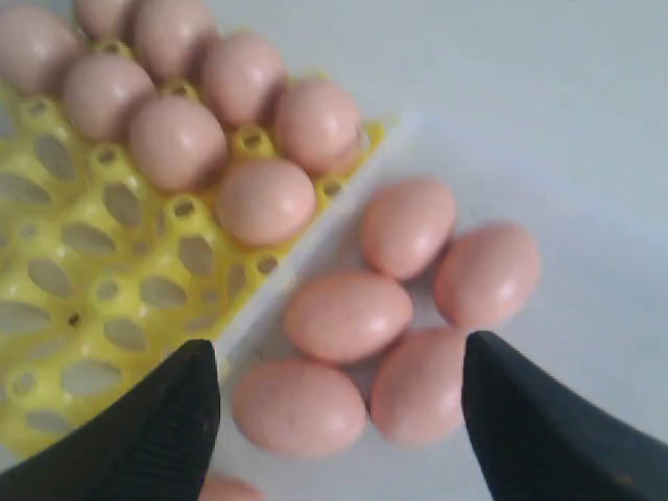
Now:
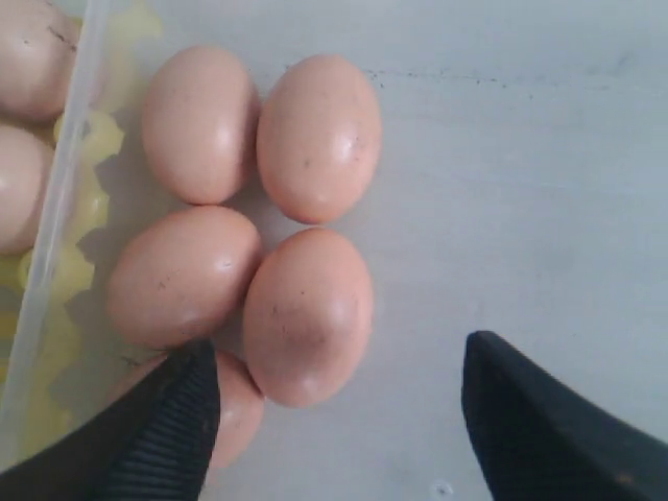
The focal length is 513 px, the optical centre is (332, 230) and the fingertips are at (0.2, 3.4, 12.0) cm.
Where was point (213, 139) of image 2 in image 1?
[419, 238]
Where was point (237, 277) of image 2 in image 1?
[386, 337]
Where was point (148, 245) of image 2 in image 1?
[336, 284]
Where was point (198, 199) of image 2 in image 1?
[386, 271]
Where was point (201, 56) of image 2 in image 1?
[433, 185]
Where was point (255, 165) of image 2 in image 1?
[436, 269]
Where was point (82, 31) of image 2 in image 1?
[382, 142]
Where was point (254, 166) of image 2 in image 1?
[434, 269]
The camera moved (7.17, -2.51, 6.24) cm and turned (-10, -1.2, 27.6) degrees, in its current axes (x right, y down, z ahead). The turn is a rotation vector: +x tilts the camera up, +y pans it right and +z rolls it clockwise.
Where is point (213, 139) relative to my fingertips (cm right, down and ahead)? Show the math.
Same point in image 1: (419, 238)
Lens distortion: small
Without the rotation = (419, 238) rotated by (10, 1.2, -27.6) degrees = (404, 106)
Parallax in x = 404 − 213 = 191 px
Pixels from centre = 404 − 332 = 72 px
Depth = (focal length × move right − pixels from centre × move ahead) / parallax = (513 × 7.17 − 72 × 6.24) / 191 = (3678.21 − 449.28) / 191 = 3228.93 / 191 = 16.9 cm
Right of the camera = (x − centre x) × depth / focal length = (213 − 332) × 16.9 / 513 = -3.9 cm
Down from the camera = (y − centre y) × depth / focal length = (139 − 230) × 16.9 / 513 = -3.0 cm
From the fingertips = (right, down, depth) − fingertips = (-3.9, -3.0, 16.9) − (0.2, 3.4, 12.0) = (-4.1, -6.4, 4.9) cm
Would closing now pinch that exact spot? no
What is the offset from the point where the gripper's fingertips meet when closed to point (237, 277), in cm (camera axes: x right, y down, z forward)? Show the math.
Same point in image 1: (386, 337)
Lens distortion: small
Without the rotation = (386, 337) rotated by (10, 1.2, -27.6) degrees = (418, 211)
Parallax in x = 418 − 237 = 181 px
Pixels from centre = 418 − 332 = 86 px
Depth = (focal length × move right − pixels from centre × move ahead) / parallax = (513 × 7.17 − 86 × 6.24) / 181 = (3678.21 − 536.64) / 181 = 3141.57 / 181 = 17.4 cm
Right of the camera = (x − centre x) × depth / focal length = (237 − 332) × 17.4 / 513 = -3.2 cm
Down from the camera = (y − centre y) × depth / focal length = (277 − 230) × 17.4 / 513 = 1.6 cm
From the fingertips = (right, down, depth) − fingertips = (-3.2, 1.6, 17.4) − (0.2, 3.4, 12.0) = (-3.4, -1.8, 5.4) cm
Would closing now pinch that exact spot? no
